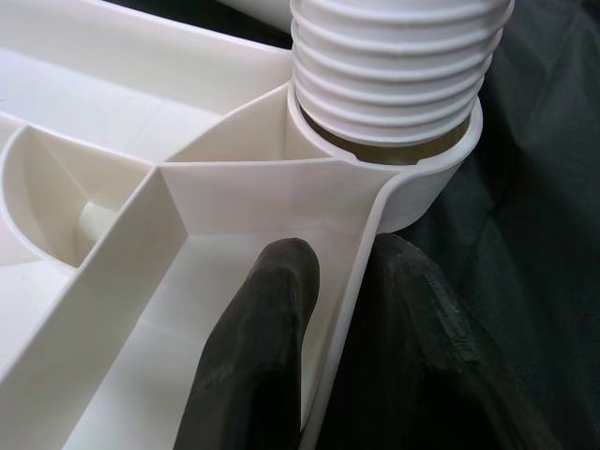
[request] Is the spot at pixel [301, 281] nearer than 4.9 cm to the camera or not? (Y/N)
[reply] N
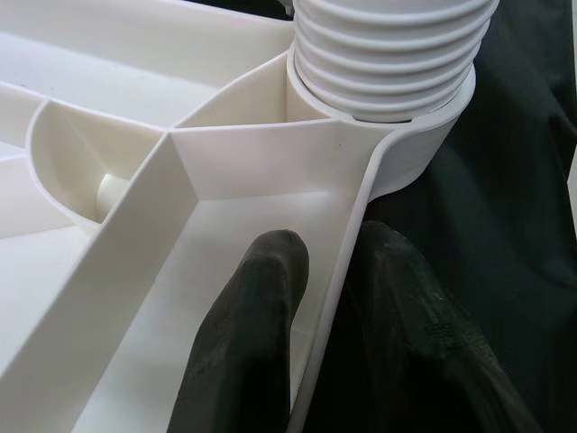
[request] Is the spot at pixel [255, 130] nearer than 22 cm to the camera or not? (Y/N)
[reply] Y
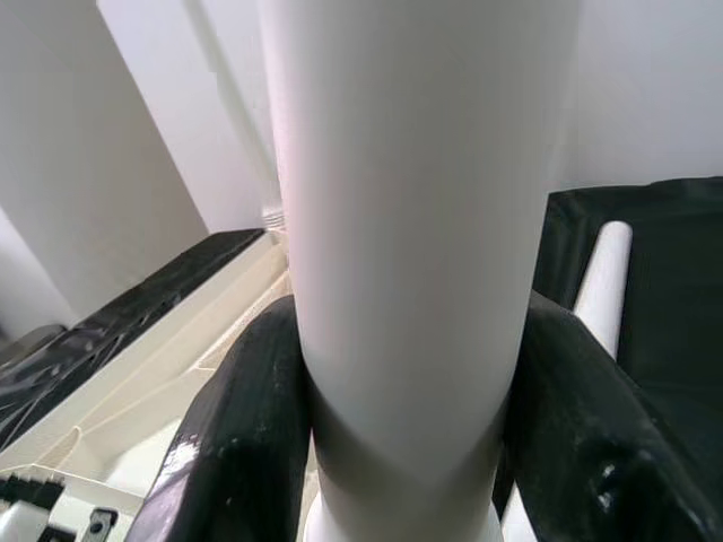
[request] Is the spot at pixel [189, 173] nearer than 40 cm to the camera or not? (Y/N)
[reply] N
